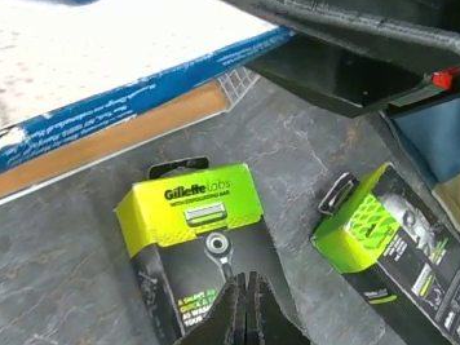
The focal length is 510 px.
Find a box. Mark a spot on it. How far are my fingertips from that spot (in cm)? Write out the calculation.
Where the fingertips would meet: at (247, 287), depth ≈ 14.9 cm
Box: at (390, 247), depth ≈ 45.2 cm
Forward = object depth - fingertip depth = 45.2 - 14.9 = 30.3 cm
Right of the fingertips ≈ 12.5 cm
Down from the fingertips ≈ 0.2 cm
Total distance = sqrt(forward^2 + right^2 + down^2) = sqrt(30.3^2 + 12.5^2 + 0.2^2) = 32.8 cm
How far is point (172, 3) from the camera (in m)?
0.140
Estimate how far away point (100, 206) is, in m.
0.395
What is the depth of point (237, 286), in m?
0.132
